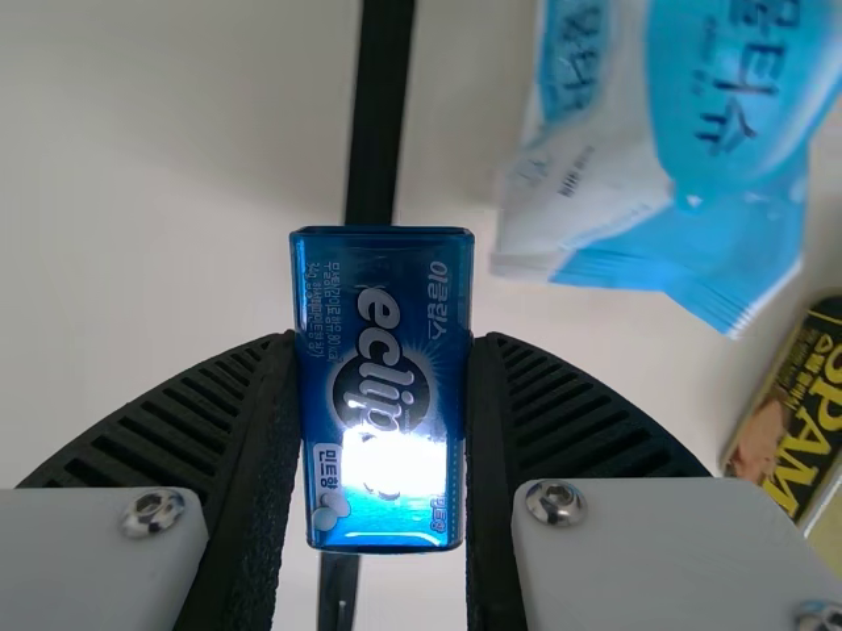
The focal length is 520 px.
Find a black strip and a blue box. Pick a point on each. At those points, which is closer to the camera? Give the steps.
Black strip: pixel (375, 180), depth: about 18.4 cm
Blue box: pixel (382, 292), depth: about 10.6 cm
Depths: 10.6 < 18.4
Answer: blue box
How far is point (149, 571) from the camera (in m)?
0.06
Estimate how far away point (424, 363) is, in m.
0.11
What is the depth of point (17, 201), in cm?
18.2
